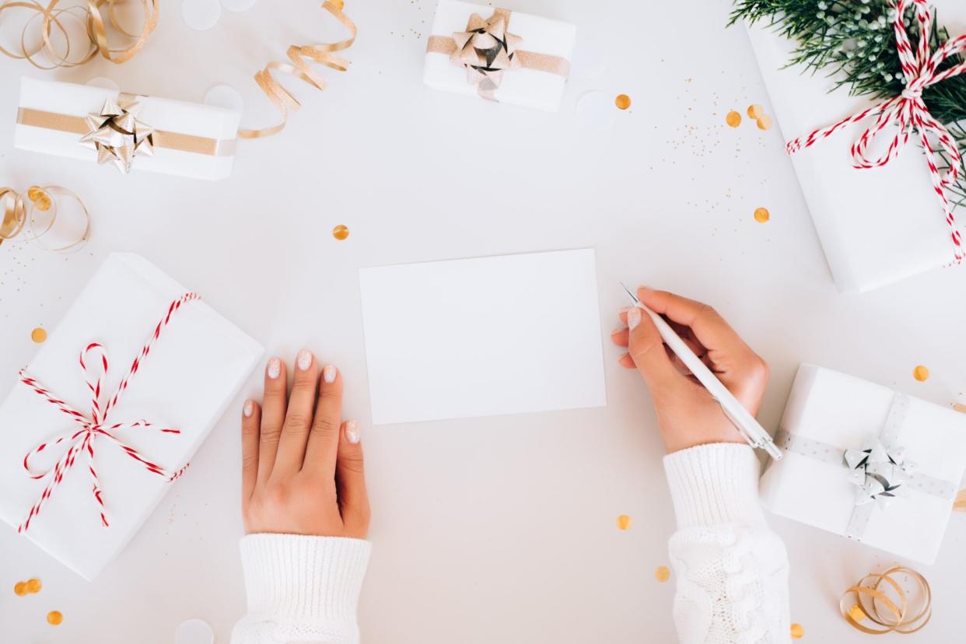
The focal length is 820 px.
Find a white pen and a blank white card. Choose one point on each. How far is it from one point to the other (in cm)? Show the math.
White pen: pixel (713, 386), depth ≈ 57.9 cm
Blank white card: pixel (483, 336), depth ≈ 62.5 cm
Offset across the image ≈ 16.7 cm
Depth offset = 62.5 - 57.9 = 4.6 cm
Total distance = √(offset across the image² + depth offset²) = √(16.7² + 4.6²) = 17.3 cm
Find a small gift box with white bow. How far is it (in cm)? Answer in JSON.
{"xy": [126, 129], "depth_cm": 56.5}
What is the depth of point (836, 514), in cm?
58.1
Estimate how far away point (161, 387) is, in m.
0.59
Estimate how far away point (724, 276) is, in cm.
62.9
